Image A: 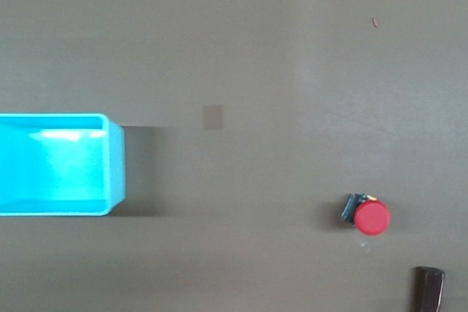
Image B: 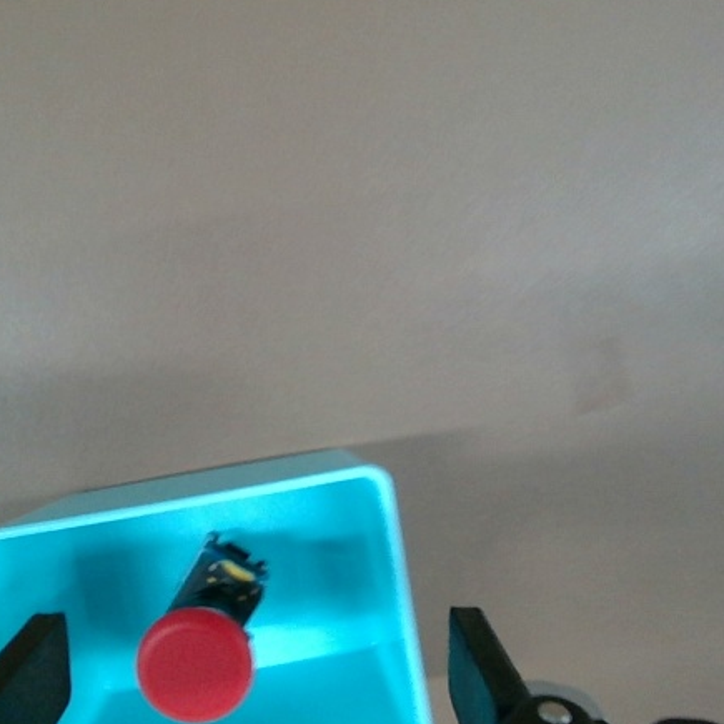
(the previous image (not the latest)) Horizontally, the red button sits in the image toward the right.
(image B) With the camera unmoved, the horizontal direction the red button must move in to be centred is right.
